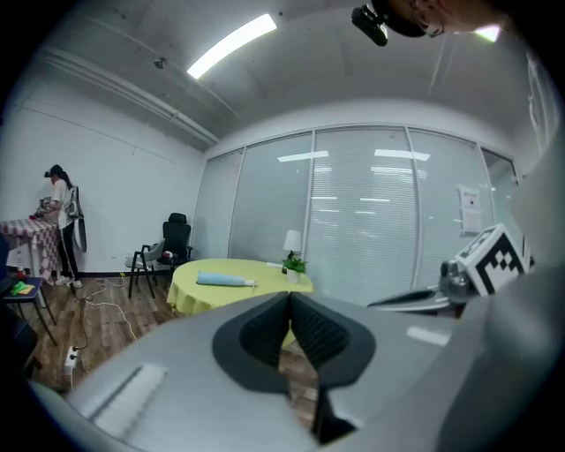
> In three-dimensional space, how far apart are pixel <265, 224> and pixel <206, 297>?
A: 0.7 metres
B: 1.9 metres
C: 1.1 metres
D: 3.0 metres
C: 1.1 metres
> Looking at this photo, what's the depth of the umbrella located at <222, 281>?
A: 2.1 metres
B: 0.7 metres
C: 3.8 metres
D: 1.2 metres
B: 0.7 metres
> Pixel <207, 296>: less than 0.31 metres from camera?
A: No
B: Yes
A: No
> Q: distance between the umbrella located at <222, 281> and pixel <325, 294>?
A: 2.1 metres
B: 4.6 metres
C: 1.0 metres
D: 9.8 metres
C: 1.0 metres
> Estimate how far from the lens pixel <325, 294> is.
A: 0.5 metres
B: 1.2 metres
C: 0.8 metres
B: 1.2 metres
